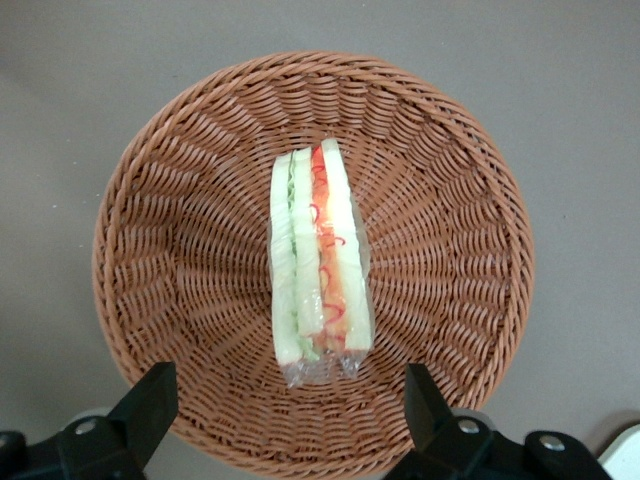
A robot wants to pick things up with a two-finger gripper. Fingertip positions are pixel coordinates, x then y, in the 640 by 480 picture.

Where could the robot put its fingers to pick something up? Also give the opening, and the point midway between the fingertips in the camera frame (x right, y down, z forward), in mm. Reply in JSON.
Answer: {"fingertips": [[241, 298], [402, 268]], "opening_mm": 88, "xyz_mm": [-1, 21, 209]}

